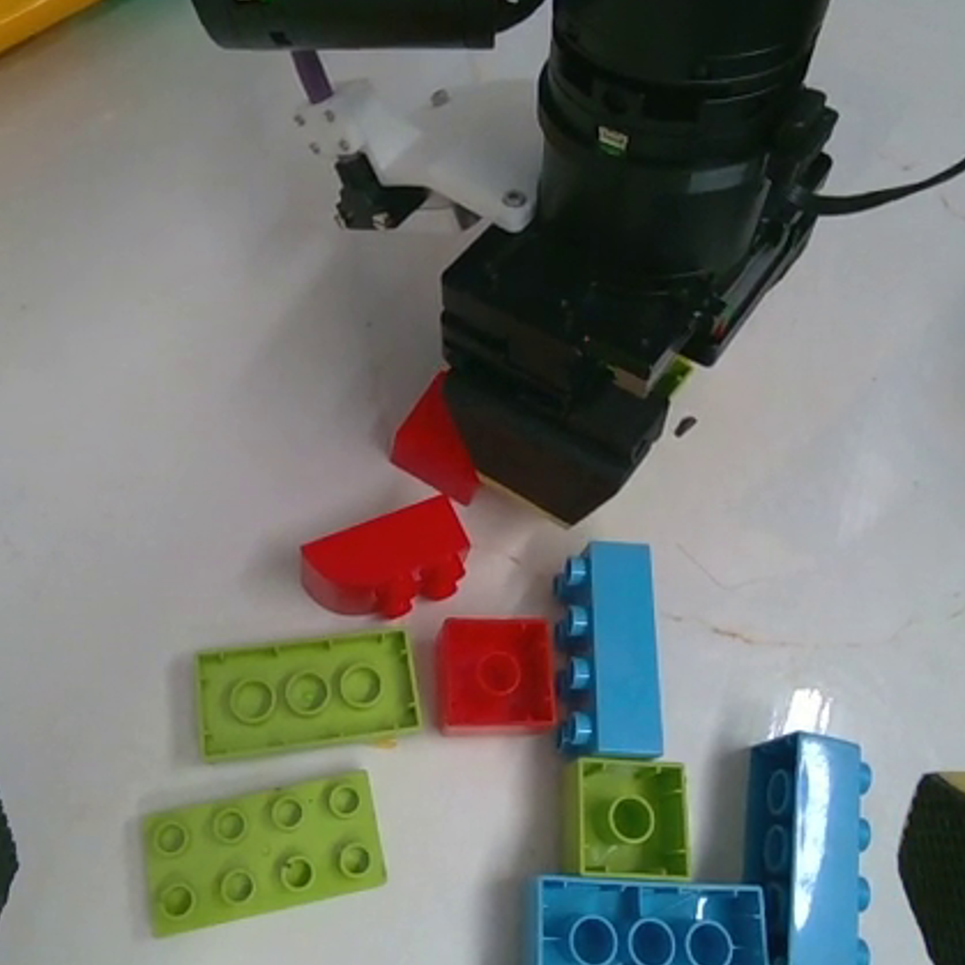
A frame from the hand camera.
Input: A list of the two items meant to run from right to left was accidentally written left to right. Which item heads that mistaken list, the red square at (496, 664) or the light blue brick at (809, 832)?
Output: the red square
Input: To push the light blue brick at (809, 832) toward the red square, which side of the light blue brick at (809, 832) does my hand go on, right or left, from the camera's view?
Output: right
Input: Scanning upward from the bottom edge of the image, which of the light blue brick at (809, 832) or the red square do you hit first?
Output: the light blue brick
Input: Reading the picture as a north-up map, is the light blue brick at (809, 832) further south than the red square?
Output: yes
